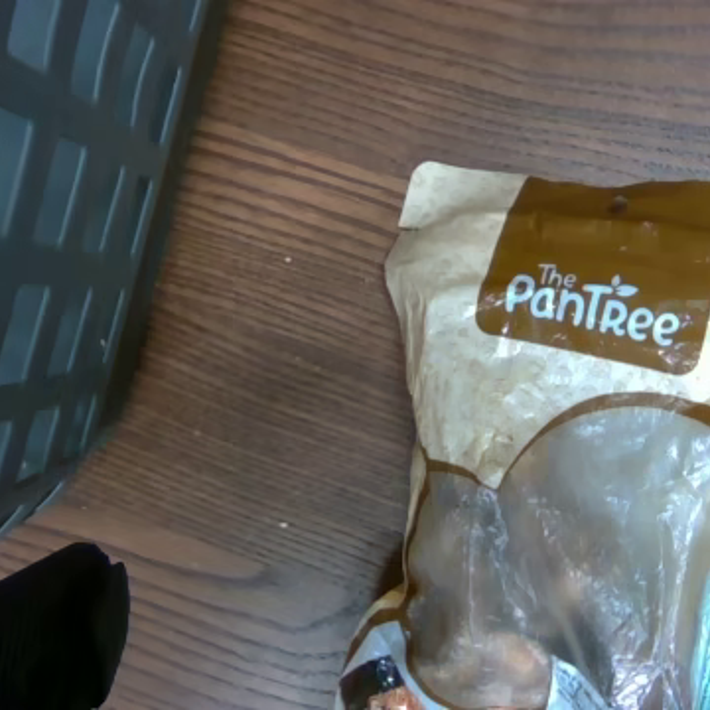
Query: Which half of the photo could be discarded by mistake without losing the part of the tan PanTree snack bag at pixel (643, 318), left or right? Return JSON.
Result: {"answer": "left"}
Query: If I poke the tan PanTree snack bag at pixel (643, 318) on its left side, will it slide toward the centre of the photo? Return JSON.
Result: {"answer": "no"}
